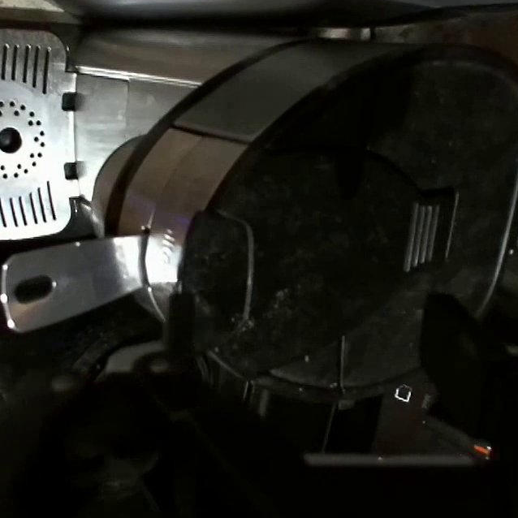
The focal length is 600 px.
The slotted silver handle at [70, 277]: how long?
5.1 centimetres
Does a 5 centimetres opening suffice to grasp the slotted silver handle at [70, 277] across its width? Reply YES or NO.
YES
